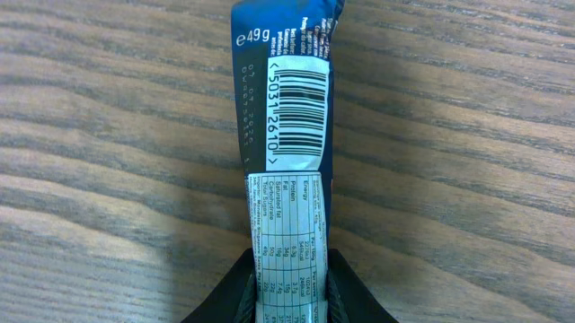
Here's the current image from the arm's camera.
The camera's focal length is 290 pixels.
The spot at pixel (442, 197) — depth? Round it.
0.10 meters from the camera.
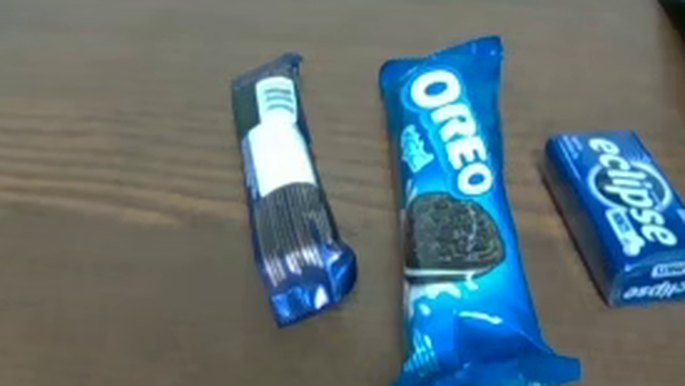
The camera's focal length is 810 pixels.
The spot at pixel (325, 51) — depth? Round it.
0.43 meters from the camera.
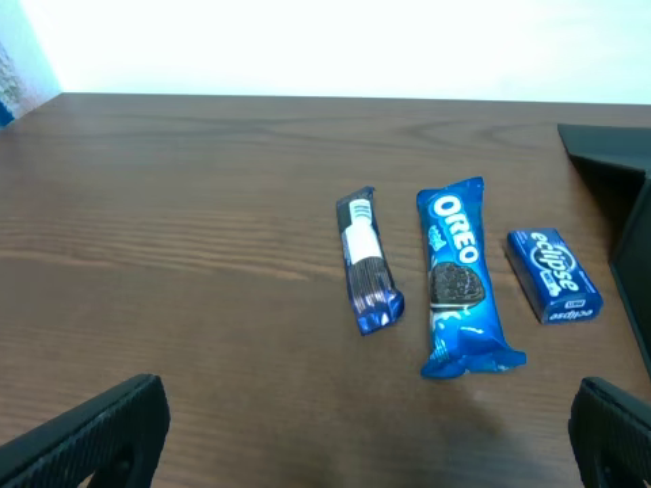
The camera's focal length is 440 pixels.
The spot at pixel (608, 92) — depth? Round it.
0.54 meters from the camera.
